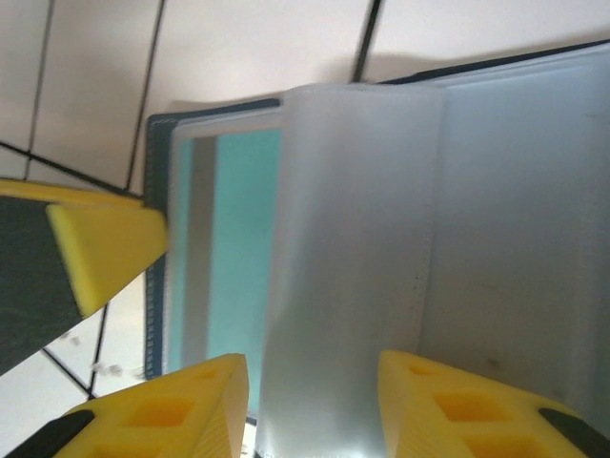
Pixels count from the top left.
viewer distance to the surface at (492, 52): 0.09 meters
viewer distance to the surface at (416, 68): 0.10 meters
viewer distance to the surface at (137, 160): 0.16 meters
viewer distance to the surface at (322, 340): 0.10 meters
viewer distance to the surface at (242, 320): 0.12 meters
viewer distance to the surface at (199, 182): 0.13 meters
